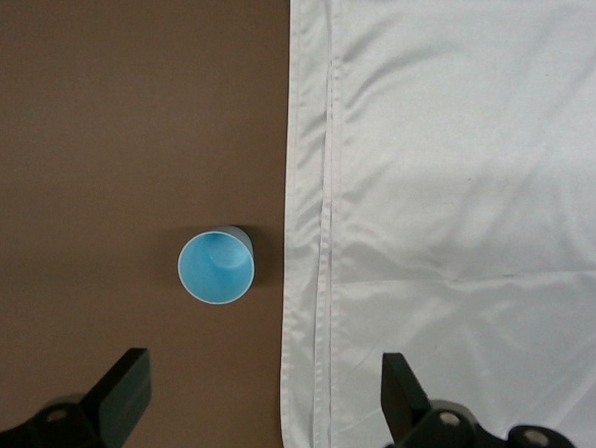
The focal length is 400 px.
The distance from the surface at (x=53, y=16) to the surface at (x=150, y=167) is 191 millimeters.
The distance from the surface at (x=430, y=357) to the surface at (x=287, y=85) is 378 millimeters.
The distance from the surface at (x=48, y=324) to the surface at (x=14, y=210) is 146 millimeters.
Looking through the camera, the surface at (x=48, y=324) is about 487 millimeters away.
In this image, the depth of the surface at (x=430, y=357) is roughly 506 millimeters.
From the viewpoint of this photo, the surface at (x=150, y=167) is 458 millimeters away.
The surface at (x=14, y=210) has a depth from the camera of 461 millimeters.
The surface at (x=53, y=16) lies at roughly 424 millimeters from the camera.
